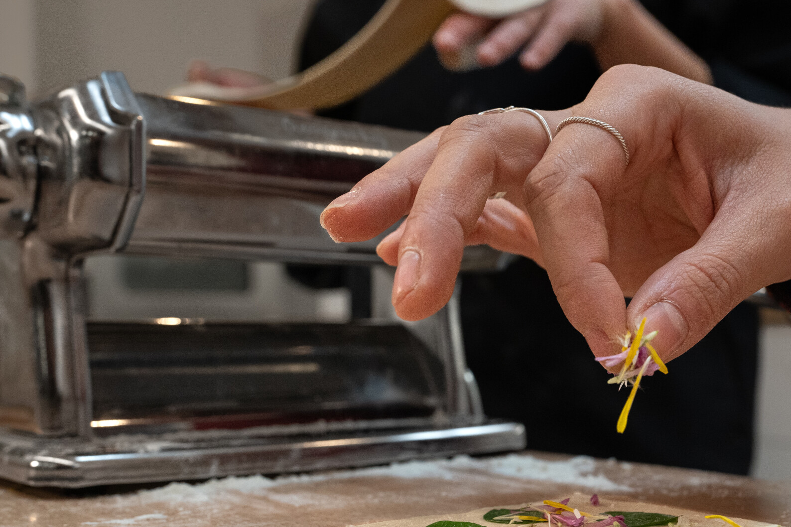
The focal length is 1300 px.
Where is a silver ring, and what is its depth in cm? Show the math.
Position in the image: (599, 126)
Endpoints: (566, 118), (631, 150)
Apparent size = √((631 - 566)² + (150 - 118)²) = 72 px
Physical size ≈ 1.9 cm
Depth = focal length · physical size / apparent size = 1300 · 1.9 / 72 = 34.3 cm
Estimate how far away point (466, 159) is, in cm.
34.1
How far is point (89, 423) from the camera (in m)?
0.466
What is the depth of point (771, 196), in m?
0.346
